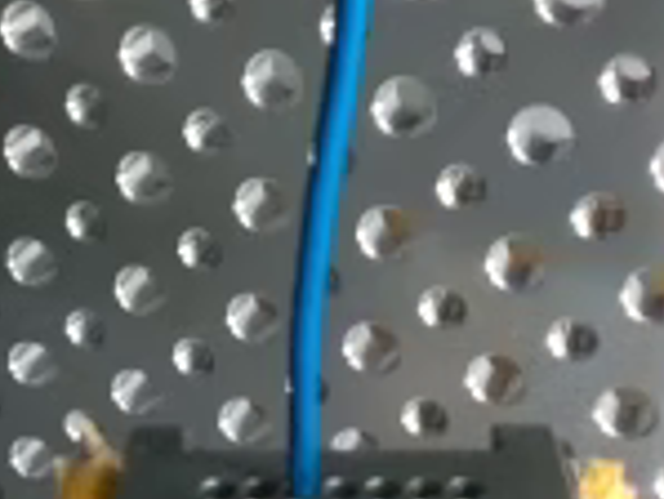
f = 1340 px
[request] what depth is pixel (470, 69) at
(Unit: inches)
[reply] 7.4
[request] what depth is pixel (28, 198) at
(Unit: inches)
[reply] 8.7
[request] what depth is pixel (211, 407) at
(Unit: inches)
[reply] 8.9
